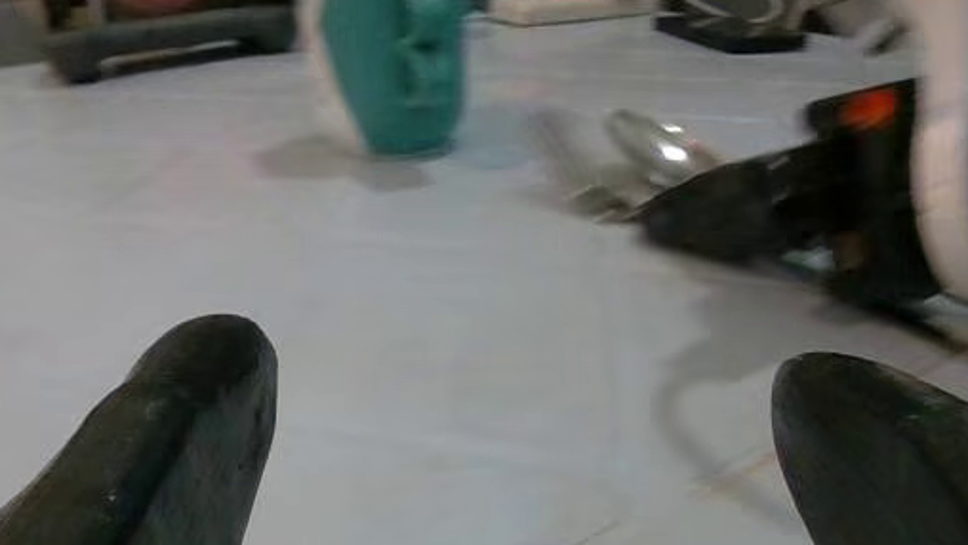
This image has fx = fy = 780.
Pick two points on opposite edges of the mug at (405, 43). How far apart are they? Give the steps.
Real size ≈ 7.4 cm
Endpoints: (305, 43), (463, 43)
Apparent size = 463 - 305 = 158 px
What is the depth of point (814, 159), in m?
0.22
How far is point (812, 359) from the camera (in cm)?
9.5
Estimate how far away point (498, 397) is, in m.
0.20
